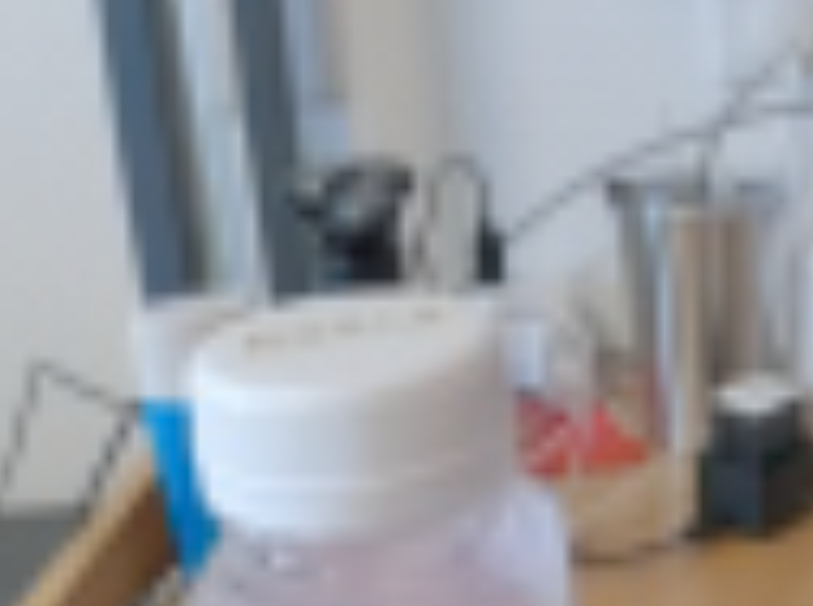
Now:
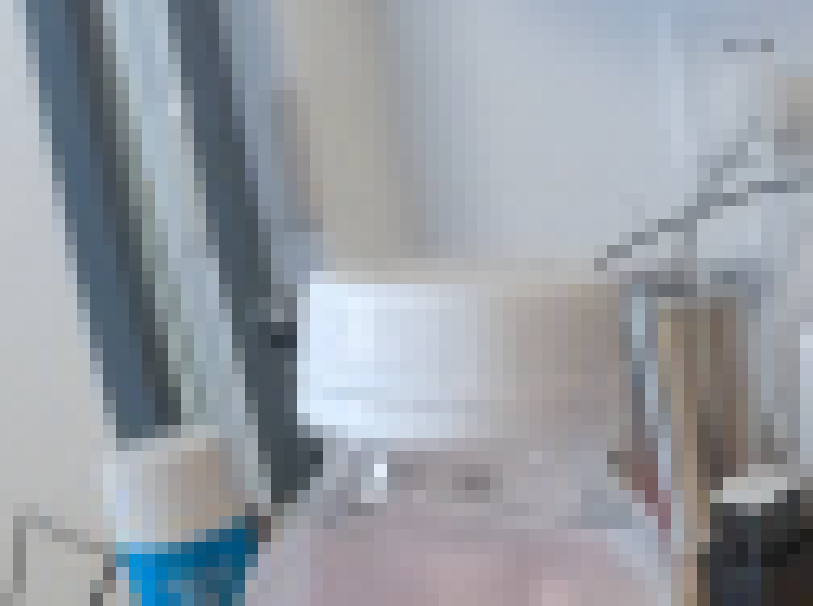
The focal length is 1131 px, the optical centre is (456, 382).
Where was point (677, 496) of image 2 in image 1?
[677, 393]
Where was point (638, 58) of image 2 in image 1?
out of view
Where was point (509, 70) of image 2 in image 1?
out of view
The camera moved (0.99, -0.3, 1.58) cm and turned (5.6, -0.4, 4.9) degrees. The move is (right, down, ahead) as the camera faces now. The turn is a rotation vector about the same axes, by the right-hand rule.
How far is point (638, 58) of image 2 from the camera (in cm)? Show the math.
Same point in image 1: out of view, so can't triangulate
Estimated depth ≈ 57.3 cm
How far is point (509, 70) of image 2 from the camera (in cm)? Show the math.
Same point in image 1: out of view, so can't triangulate
Estimated depth ≈ 58.3 cm
